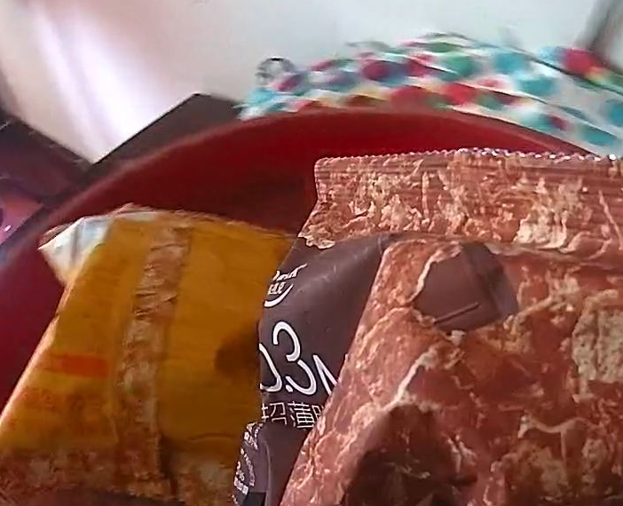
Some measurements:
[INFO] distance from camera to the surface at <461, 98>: 11.9 in
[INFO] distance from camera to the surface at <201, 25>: 23.8 in
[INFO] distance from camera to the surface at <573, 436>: 2.3 in
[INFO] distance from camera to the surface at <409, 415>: 2.6 in
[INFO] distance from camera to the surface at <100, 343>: 6.1 in
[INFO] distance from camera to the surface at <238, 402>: 6.0 in
